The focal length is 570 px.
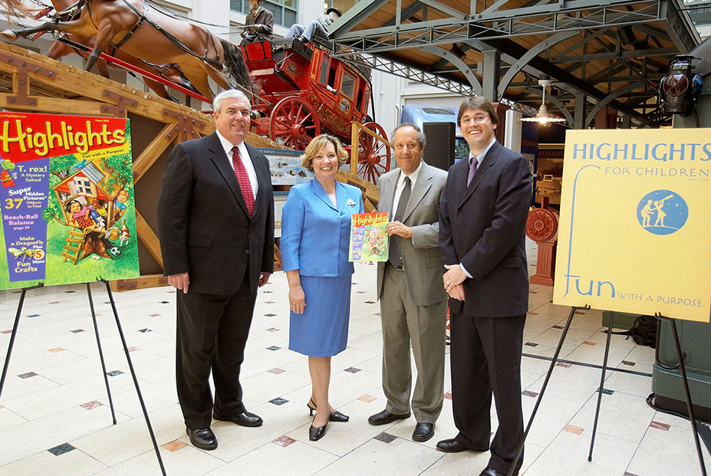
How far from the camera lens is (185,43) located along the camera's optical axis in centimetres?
903

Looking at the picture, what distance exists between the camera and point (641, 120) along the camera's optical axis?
1409cm

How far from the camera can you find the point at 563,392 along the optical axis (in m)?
4.11

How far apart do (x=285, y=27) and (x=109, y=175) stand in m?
15.9

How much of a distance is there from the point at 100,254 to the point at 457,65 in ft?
17.6

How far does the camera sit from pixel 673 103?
3492mm

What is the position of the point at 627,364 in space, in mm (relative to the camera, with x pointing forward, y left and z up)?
(4836, -2330, -1083)

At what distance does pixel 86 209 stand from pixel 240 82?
25.1 ft

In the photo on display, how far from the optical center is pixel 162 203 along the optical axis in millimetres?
2917

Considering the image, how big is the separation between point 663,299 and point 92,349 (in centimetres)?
443

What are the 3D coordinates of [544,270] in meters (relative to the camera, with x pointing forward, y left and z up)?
(8.86, -2.97, -0.52)

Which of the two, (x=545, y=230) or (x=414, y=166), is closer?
(x=414, y=166)

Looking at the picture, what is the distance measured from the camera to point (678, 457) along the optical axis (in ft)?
10.2

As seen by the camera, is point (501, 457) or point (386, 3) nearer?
point (501, 457)

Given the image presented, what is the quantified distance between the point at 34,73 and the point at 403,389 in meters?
5.03

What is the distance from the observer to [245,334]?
3.34 meters

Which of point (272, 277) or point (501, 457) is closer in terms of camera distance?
point (501, 457)

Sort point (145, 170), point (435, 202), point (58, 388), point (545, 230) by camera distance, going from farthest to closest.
point (545, 230) > point (145, 170) > point (58, 388) > point (435, 202)

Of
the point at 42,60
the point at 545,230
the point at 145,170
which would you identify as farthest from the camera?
the point at 545,230

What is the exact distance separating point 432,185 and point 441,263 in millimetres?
444

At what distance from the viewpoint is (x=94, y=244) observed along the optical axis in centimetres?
269

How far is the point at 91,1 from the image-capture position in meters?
7.46

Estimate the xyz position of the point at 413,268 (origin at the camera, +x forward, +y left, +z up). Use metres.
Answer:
(3.18, -0.33, -0.17)
